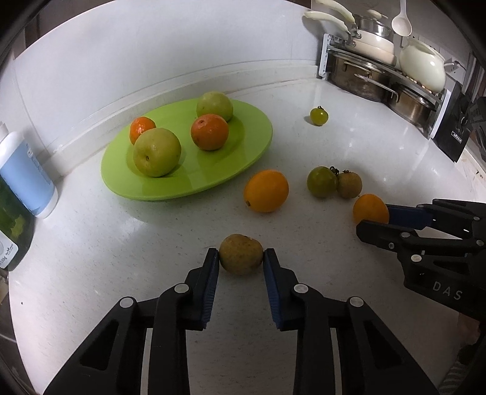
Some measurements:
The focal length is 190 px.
In camera coordinates, the green plate has a depth of 6.7 in.
The estimated width of the small brownish fruit at [240, 252] is 1.1 in.
The Euclidean distance from the small brownish fruit at [240, 252] to the green plate at [200, 170] measures 3.8 in.
From the viewpoint of this photo, the green tomato at [319, 117] is 9.2 in away.
